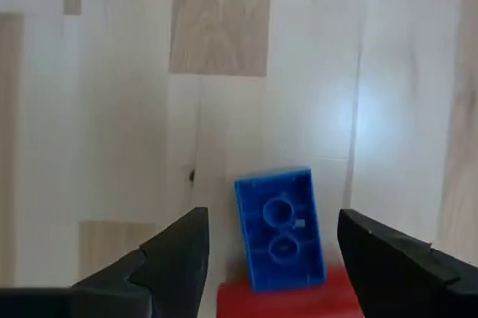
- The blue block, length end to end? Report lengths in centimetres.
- Based on the photo, the length of the blue block is estimated at 4.9 cm.
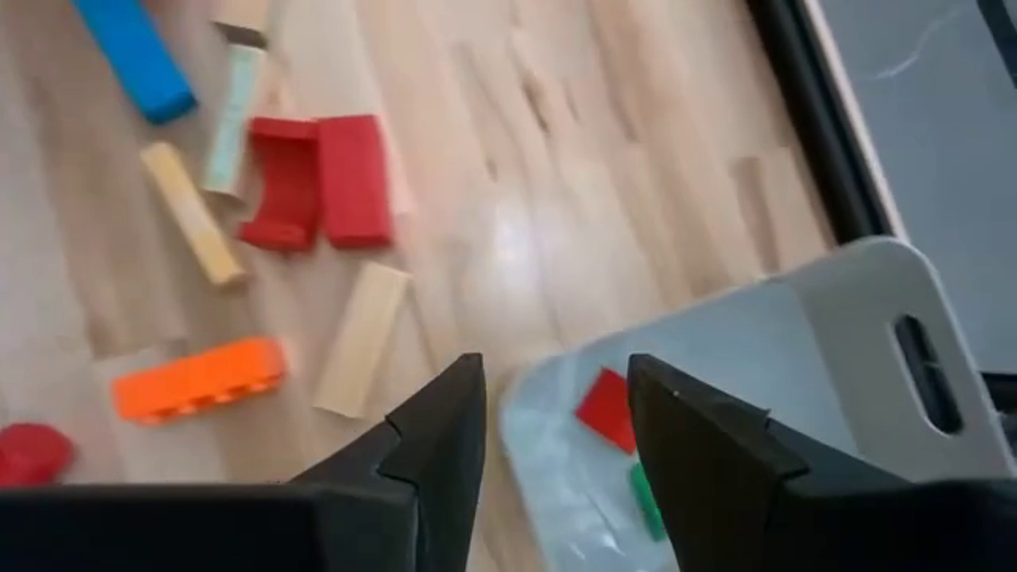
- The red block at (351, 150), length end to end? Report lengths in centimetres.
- Based on the photo, the length of the red block at (351, 150) is estimated at 6.5 cm.
